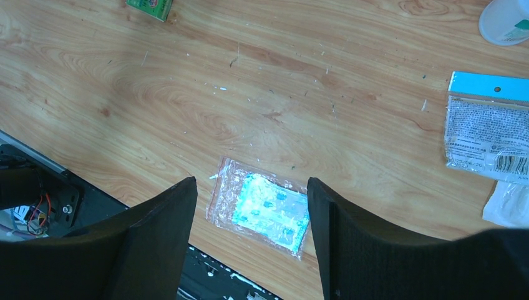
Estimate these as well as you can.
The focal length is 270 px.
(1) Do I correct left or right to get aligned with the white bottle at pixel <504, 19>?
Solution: Right
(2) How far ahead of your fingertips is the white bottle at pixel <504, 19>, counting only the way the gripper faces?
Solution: 5.6 inches
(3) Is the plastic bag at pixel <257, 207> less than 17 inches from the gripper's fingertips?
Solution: Yes
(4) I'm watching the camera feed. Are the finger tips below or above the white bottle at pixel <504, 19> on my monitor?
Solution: Below
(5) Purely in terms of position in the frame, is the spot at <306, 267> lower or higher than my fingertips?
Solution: Lower
